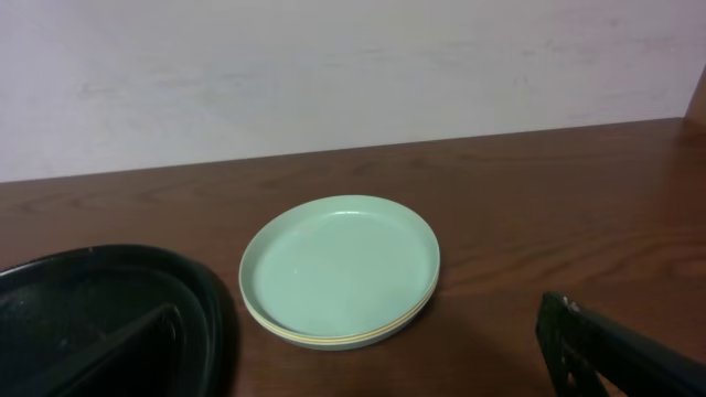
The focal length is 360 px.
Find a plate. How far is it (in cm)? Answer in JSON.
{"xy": [339, 265], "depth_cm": 34.5}
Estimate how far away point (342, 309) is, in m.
0.302
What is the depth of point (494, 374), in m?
0.247
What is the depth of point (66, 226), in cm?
48.1
